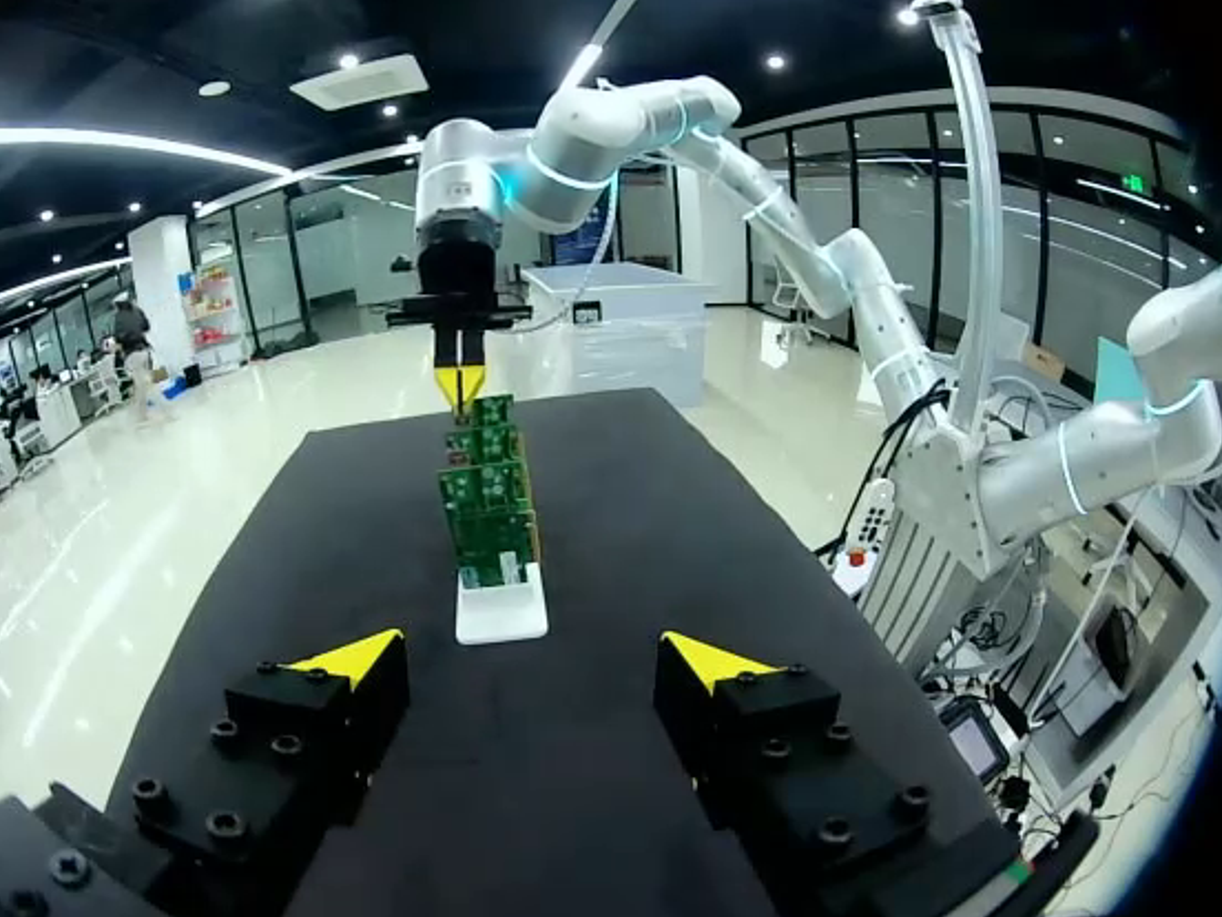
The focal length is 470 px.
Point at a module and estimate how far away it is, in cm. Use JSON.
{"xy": [483, 481], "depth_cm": 34.6}
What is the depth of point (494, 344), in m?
4.33
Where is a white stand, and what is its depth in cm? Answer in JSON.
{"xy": [492, 614], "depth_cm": 40.0}
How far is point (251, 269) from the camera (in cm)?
479.4
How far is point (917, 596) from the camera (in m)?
0.55
